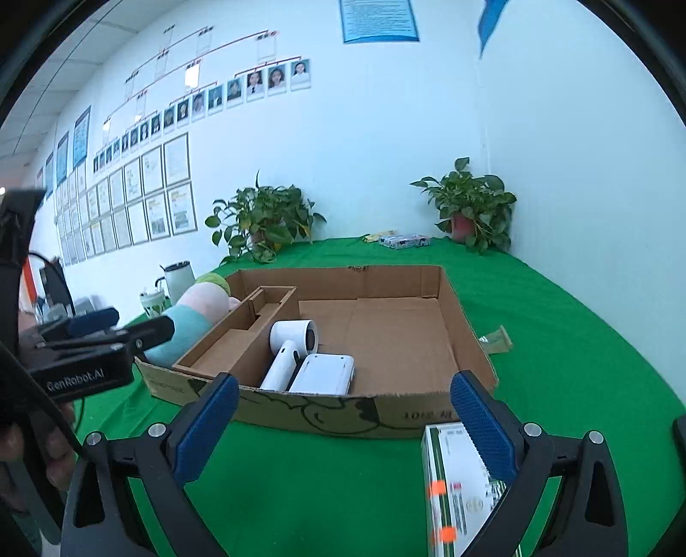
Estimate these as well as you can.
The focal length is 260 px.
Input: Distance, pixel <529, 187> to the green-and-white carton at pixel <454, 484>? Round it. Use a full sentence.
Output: The Euclidean distance from pixel <529, 187> to the green-and-white carton at pixel <454, 484> measures 93 cm.
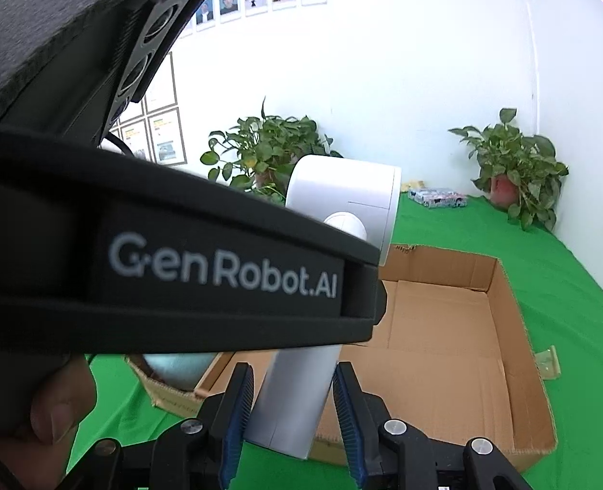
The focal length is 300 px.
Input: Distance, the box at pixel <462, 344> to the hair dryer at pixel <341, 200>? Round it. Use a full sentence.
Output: The Euclidean distance from the box at pixel <462, 344> to the hair dryer at pixel <341, 200> measures 33 cm.
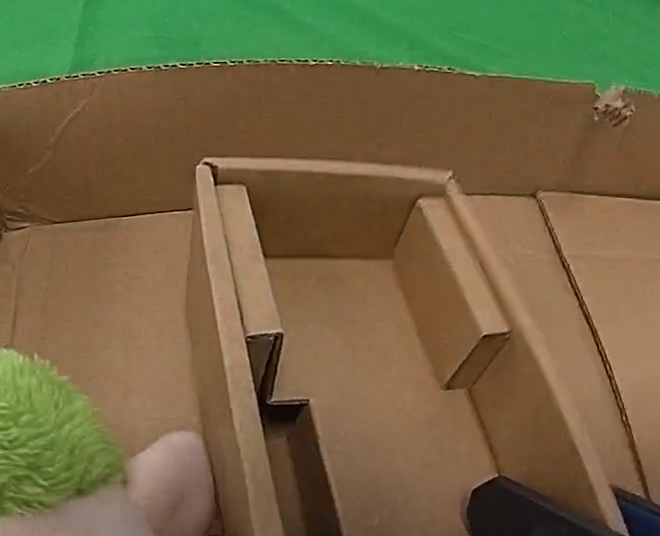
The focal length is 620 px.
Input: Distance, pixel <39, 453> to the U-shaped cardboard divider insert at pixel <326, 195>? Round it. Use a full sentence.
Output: The Euclidean distance from pixel <39, 453> to the U-shaped cardboard divider insert at pixel <326, 195> measures 12 cm.
